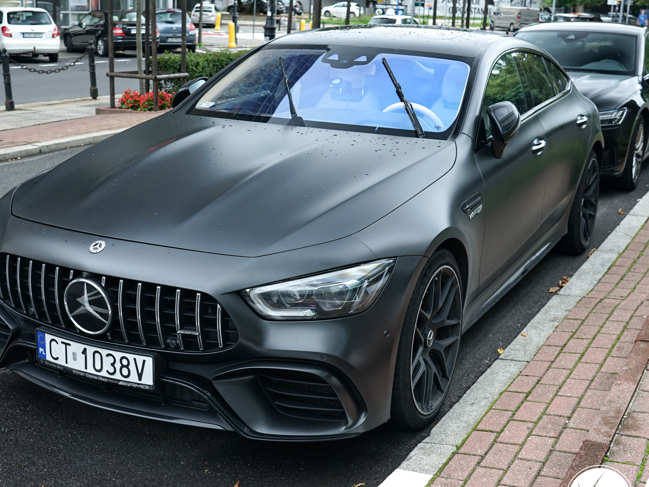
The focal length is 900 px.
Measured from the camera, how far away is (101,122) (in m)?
13.0

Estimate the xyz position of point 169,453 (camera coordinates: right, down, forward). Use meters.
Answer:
(-0.63, 0.86, 3.65)

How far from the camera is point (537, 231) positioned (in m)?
5.42

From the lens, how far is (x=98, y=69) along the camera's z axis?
24.2 metres

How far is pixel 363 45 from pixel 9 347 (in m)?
2.55

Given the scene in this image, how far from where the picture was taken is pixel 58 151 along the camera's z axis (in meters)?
11.0

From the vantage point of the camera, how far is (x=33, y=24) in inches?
1047

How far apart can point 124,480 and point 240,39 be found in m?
43.2

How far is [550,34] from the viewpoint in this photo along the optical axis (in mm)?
10398

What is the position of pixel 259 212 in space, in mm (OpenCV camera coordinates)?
(-251, -121, 3472)

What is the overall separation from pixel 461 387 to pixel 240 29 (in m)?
53.1

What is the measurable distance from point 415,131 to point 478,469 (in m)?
1.69

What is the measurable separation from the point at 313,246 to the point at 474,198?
3.78ft

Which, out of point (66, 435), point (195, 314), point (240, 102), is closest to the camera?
point (195, 314)

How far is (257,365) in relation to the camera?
3.17m

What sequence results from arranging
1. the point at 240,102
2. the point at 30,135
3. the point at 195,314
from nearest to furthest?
1. the point at 195,314
2. the point at 240,102
3. the point at 30,135

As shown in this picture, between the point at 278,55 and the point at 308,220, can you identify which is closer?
the point at 308,220

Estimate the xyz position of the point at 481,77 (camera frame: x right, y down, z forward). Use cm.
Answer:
(82, -87, 473)

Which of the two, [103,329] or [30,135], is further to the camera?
[30,135]

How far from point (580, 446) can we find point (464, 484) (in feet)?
1.76

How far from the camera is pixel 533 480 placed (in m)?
3.35

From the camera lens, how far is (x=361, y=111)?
179 inches

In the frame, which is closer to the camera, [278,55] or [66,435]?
[66,435]
